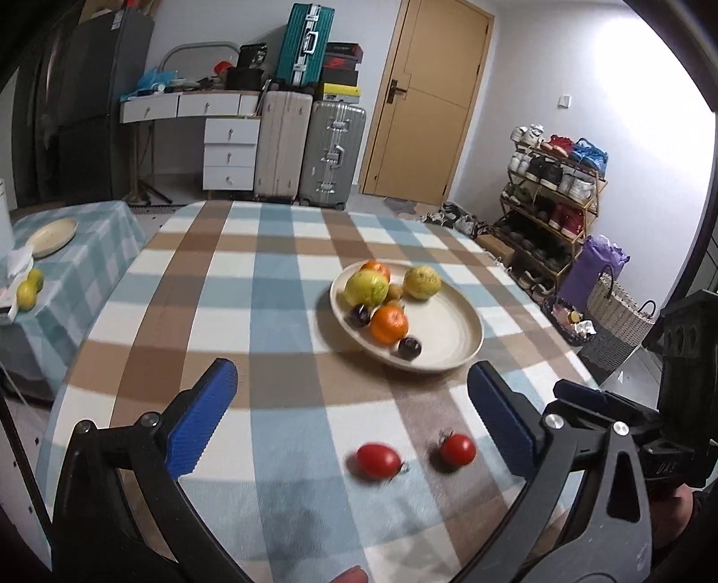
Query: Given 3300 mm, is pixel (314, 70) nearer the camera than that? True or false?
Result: true
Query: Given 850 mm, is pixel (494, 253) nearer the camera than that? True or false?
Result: false
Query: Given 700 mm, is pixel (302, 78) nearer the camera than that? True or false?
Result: false
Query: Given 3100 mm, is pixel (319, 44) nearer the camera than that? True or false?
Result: true
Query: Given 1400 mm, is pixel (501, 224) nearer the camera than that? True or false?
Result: false
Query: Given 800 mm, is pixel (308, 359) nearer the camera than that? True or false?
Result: true
